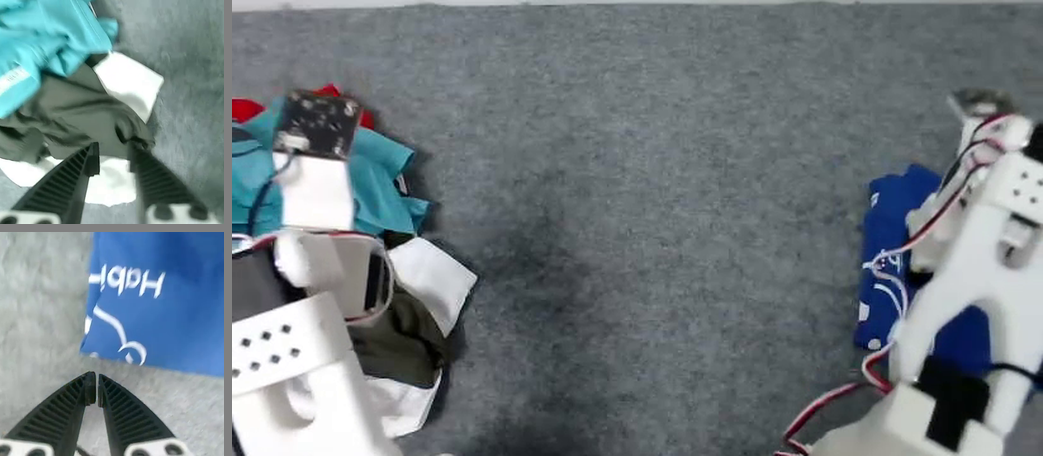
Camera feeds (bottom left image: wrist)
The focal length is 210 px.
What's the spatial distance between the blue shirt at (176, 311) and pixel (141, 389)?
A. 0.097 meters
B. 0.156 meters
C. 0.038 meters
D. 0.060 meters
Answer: A
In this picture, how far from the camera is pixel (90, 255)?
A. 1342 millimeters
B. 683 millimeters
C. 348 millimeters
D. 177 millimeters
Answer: D
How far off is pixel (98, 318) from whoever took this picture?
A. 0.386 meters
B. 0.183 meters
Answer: B
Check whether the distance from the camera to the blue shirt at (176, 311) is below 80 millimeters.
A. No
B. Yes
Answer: A
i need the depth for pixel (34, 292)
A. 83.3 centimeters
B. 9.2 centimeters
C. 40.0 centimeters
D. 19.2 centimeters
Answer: D
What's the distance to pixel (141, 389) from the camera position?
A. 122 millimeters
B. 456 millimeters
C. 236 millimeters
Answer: C
